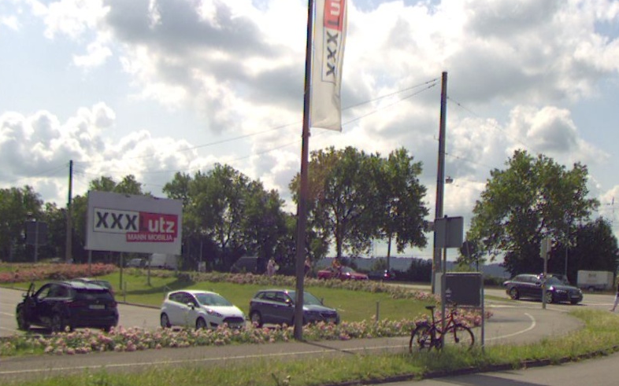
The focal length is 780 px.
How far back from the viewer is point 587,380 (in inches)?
528

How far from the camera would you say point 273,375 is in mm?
11613

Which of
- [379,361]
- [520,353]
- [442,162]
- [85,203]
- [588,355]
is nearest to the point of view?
[379,361]

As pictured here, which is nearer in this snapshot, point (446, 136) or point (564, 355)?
point (564, 355)

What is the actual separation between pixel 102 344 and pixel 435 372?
21.3ft

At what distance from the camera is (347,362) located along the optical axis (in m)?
13.7

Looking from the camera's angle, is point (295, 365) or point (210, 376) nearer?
point (210, 376)

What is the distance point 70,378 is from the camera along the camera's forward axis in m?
10.4

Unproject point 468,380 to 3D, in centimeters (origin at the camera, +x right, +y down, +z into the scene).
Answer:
(277, 311, 1337)

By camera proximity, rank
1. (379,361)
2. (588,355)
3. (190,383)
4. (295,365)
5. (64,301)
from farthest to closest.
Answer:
1. (64,301)
2. (588,355)
3. (379,361)
4. (295,365)
5. (190,383)

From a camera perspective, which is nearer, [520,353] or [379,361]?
[379,361]

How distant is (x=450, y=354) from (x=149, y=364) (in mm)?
5855

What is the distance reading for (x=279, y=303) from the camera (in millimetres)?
30914

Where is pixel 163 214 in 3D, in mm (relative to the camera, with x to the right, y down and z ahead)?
(-11371, 1596, 60802)

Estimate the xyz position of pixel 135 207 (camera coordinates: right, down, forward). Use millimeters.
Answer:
(-13227, 1111, 59126)

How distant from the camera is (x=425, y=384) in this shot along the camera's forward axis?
12619 millimetres

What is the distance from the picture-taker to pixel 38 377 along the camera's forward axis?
412 inches

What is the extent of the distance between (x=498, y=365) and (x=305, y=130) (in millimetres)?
7311

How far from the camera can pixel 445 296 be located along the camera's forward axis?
15699 mm

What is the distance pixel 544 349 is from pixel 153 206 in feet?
153

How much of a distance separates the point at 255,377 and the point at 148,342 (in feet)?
16.4

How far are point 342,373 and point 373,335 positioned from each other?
25.7 feet

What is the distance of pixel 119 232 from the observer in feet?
191
